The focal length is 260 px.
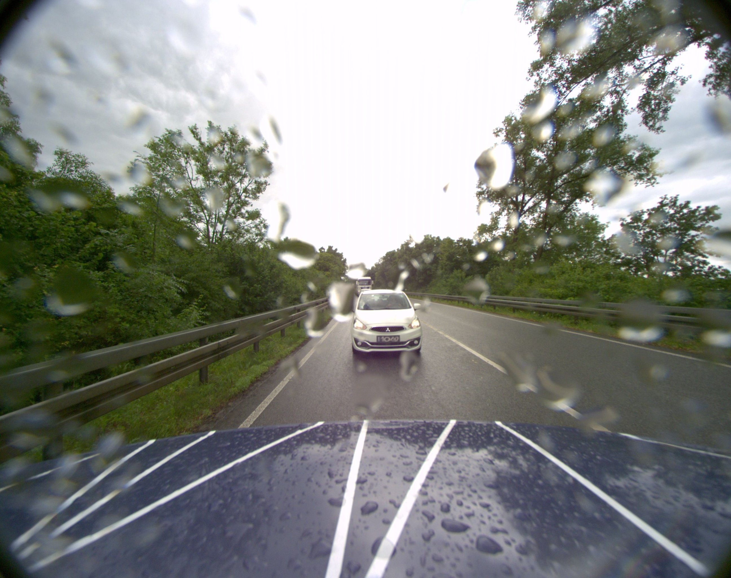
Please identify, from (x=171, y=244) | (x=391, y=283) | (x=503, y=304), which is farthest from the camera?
(x=391, y=283)

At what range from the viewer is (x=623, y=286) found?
10.2 m

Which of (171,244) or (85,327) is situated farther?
(171,244)

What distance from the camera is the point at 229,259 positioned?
10.6 meters

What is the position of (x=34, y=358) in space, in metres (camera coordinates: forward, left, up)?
(3.75, 4.85, -0.97)

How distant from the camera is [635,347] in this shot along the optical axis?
635 cm

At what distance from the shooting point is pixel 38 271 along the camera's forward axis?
500 cm

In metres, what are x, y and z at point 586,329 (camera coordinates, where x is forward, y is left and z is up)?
(8.41, -7.18, -1.23)

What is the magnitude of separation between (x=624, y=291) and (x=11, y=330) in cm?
1612

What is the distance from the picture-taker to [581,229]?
31.3 meters

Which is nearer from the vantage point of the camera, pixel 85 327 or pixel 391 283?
pixel 85 327

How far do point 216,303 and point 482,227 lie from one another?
109ft

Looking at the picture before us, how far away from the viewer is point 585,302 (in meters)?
10.8

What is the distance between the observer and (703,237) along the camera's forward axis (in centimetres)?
2555

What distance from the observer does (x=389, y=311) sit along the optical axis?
7.37 metres

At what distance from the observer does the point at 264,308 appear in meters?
11.3

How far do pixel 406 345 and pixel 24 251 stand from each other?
799cm

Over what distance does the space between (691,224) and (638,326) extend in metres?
31.3

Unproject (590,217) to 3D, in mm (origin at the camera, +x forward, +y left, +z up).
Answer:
(30484, -26501, 8819)

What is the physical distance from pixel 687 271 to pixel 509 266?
16160mm

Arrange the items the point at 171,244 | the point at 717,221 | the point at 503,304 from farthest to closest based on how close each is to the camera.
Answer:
1. the point at 717,221
2. the point at 503,304
3. the point at 171,244

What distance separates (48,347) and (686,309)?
566 inches

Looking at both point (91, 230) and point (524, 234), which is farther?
point (524, 234)
